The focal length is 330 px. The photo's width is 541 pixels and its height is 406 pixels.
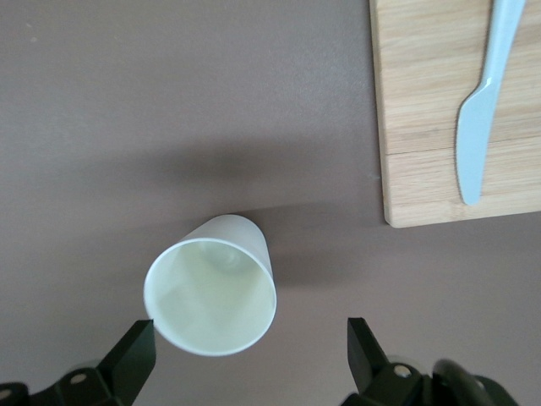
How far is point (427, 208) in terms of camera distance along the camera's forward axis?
0.775ft

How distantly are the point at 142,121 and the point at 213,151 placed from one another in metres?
0.057

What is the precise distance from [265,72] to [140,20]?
9.3cm

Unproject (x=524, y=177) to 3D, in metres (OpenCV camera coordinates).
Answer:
(0.179, -0.019, 0.229)

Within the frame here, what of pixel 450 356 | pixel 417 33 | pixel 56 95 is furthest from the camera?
pixel 450 356

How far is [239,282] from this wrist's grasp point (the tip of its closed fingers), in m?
0.087

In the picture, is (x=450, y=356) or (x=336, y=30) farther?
(x=450, y=356)

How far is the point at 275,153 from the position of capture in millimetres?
245

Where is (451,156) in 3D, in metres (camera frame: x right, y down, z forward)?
(0.125, -0.034, 0.226)

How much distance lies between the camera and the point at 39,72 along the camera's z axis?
23.7 centimetres

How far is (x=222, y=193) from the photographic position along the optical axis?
0.834 ft

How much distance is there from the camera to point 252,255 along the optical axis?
0.589 ft

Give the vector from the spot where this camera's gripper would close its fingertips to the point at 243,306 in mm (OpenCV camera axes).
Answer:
(-9, 9, 55)

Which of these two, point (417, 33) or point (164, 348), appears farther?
point (164, 348)

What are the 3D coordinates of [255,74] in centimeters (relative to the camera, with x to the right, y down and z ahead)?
(-1.2, -9.3, 23.2)

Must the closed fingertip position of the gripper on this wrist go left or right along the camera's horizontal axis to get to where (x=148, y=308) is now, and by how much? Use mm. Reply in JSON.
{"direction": "left", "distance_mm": 62}

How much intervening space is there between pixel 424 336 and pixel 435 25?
0.786ft

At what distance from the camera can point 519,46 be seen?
209mm

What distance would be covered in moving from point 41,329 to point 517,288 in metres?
0.409

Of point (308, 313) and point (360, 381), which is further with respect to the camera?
point (308, 313)

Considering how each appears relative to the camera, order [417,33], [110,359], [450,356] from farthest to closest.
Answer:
[450,356]
[417,33]
[110,359]

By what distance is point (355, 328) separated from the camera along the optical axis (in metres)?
0.134

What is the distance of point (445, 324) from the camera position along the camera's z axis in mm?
275

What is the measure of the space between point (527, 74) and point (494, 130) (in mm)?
39

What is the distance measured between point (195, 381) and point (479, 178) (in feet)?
0.952

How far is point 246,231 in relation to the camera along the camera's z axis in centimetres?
21.9

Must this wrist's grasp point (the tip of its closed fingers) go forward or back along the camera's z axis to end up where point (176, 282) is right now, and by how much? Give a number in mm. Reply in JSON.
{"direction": "forward", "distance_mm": 50}
